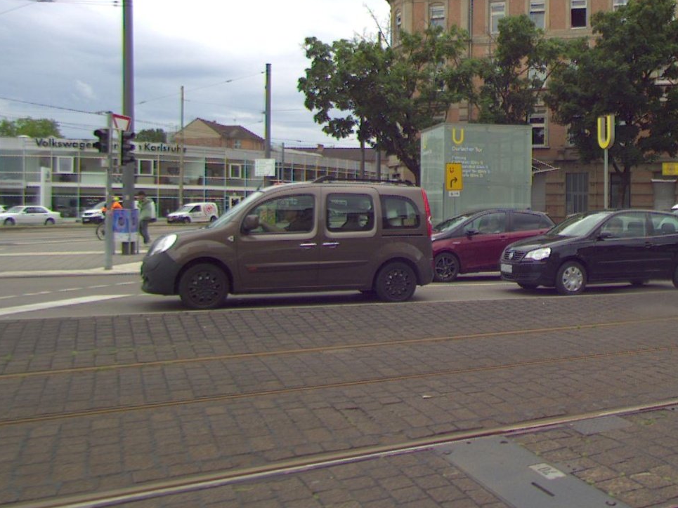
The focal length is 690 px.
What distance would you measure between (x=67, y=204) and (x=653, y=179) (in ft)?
174

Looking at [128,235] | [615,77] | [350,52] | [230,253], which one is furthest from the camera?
[350,52]

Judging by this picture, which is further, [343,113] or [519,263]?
[343,113]

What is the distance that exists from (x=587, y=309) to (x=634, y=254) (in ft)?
10.6

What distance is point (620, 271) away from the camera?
11380 mm

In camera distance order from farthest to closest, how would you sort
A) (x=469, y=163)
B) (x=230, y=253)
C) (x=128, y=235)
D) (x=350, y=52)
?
(x=350, y=52)
(x=469, y=163)
(x=128, y=235)
(x=230, y=253)

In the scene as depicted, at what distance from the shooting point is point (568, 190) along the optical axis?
40805 millimetres

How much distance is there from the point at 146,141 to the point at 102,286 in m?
59.7

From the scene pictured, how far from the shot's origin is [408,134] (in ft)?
122

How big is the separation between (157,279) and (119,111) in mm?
9354

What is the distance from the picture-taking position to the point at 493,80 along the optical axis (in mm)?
36021

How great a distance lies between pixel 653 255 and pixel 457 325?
5444mm

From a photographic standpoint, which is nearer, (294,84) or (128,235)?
(128,235)

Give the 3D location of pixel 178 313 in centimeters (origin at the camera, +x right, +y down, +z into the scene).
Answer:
(-181, 65, 864)

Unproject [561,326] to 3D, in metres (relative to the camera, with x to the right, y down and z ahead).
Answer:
(2.59, 0.83, 7.82)

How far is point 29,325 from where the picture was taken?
815 cm

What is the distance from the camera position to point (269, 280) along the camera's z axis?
10063mm

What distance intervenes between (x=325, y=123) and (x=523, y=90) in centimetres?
1126

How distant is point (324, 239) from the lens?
33.0 ft

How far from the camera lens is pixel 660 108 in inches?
1299

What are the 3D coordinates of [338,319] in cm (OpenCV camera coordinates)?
(2, 73, 824)

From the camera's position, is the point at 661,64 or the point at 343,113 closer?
the point at 661,64

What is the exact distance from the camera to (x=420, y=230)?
10435mm
